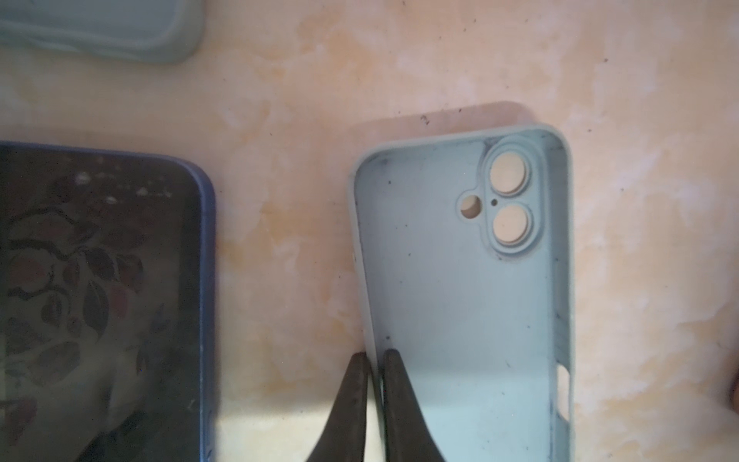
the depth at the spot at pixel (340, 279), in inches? Approximately 3.7 in.
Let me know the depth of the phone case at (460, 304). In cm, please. Approximately 9.8 cm.
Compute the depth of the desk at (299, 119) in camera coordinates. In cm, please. Approximately 8.5 cm.
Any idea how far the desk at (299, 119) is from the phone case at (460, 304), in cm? Approximately 8.5 cm.
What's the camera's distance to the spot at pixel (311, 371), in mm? Approximately 96 mm.
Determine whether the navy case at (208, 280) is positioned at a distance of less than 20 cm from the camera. Yes.
